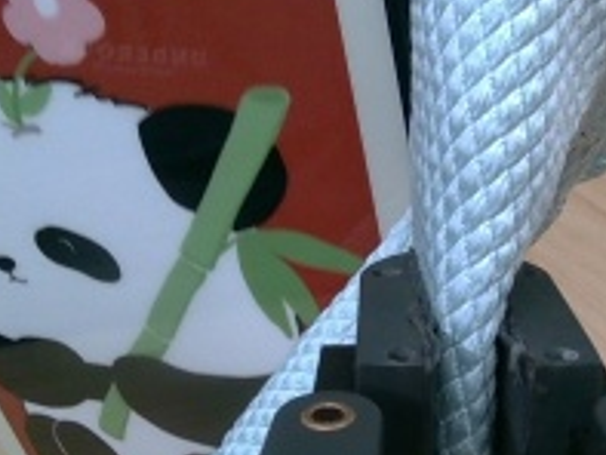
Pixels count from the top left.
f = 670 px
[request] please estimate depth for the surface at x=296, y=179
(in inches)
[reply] 5.1in
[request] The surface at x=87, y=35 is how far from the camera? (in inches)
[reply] 5.1in
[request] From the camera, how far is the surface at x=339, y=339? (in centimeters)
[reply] 9.7cm
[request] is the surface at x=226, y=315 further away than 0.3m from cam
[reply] no
